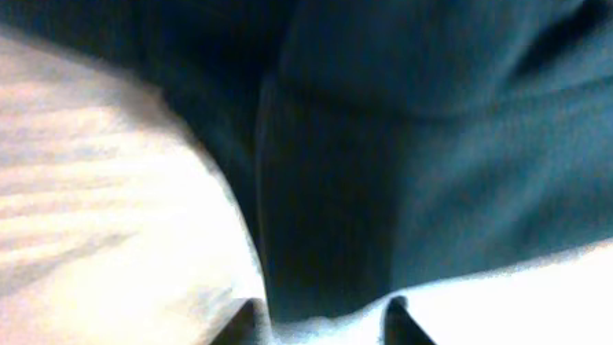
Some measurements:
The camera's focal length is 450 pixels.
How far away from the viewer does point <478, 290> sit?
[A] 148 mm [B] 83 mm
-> [A] 148 mm
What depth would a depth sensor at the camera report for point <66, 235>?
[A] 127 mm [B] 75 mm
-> [A] 127 mm
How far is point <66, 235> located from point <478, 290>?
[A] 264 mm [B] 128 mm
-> [B] 128 mm
